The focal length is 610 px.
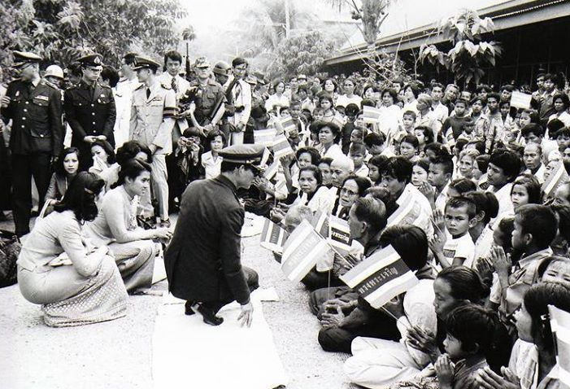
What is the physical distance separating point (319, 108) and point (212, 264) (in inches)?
286

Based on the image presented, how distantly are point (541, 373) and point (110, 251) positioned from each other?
3.70 m

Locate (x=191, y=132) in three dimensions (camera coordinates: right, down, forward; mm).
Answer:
(-1319, -877, 8617)

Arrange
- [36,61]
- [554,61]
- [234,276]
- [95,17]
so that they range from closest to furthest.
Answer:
[234,276] → [36,61] → [554,61] → [95,17]

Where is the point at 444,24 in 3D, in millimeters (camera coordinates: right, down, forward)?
(3011, -3202, 11539)

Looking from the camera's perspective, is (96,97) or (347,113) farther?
(347,113)

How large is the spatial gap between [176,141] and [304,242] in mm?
4294

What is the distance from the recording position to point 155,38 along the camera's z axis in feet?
50.1

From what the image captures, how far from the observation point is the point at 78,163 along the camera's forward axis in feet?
24.0

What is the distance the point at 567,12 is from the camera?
8.92 metres

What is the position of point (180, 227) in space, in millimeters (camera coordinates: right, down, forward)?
(-776, 244, 4520)

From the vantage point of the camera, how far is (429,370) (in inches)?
136

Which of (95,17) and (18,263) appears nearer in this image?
(18,263)

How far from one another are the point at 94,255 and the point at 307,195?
2.39 metres

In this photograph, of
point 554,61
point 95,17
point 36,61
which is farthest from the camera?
point 95,17

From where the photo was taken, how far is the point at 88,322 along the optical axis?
16.3 feet

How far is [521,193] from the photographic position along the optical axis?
4852 mm

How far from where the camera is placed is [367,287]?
392 cm

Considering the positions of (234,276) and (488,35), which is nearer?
(234,276)

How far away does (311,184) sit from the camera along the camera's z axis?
6402 millimetres

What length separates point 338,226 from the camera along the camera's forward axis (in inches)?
210

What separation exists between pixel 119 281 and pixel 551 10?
7843mm

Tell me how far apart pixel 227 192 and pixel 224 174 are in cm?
15
